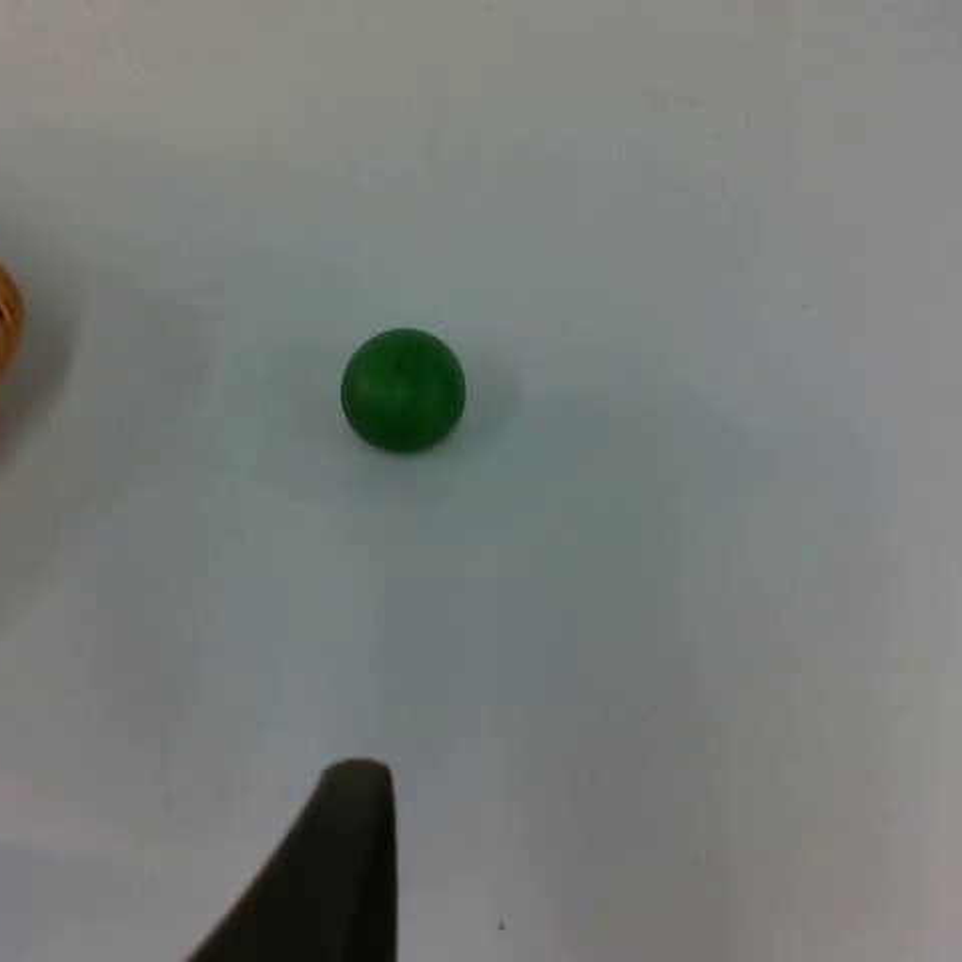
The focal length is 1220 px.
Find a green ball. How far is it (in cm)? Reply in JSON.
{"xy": [401, 381], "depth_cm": 42.1}
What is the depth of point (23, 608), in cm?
42.6
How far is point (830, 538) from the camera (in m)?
0.430
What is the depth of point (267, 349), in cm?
47.1
